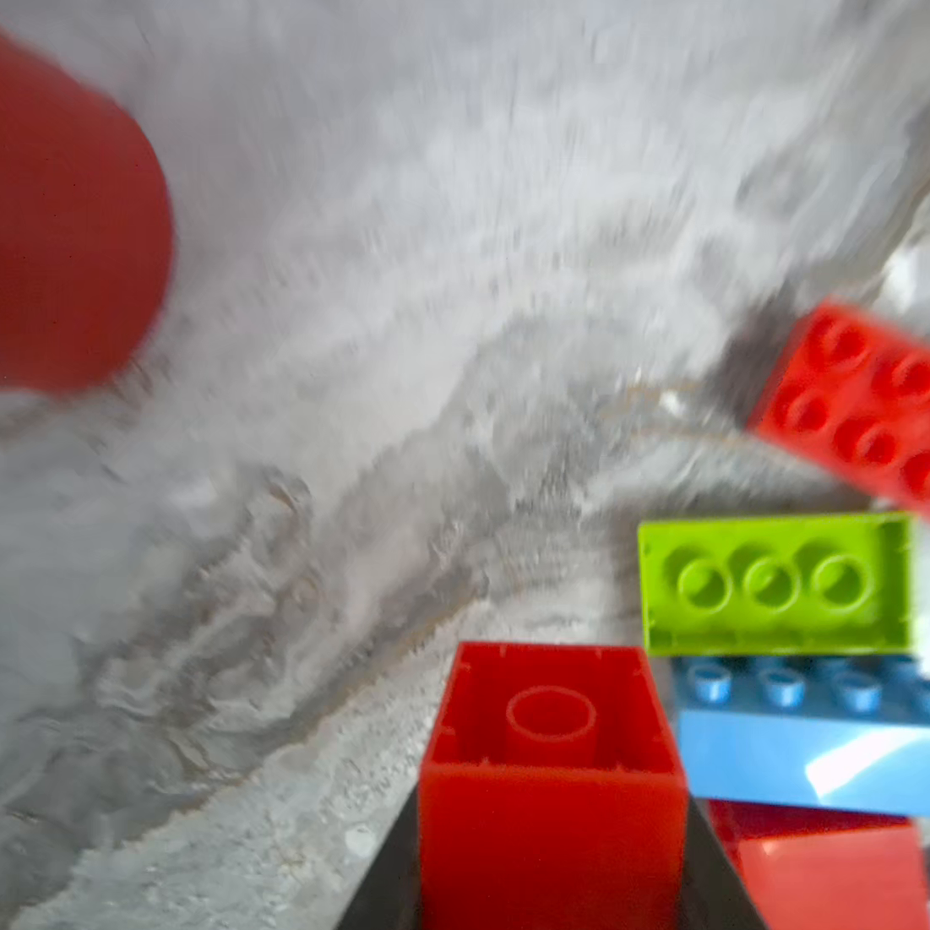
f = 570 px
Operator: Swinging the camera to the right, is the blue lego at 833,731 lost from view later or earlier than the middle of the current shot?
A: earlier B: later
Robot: B
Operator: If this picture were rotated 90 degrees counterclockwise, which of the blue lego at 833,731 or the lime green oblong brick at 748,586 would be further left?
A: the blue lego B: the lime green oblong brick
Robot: B
